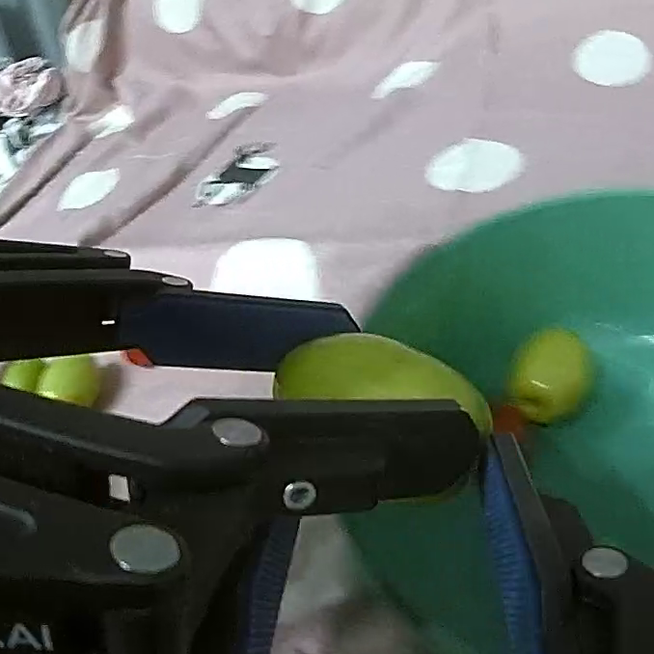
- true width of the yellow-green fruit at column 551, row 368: 39 millimeters.
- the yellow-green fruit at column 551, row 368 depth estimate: 235 millimeters.
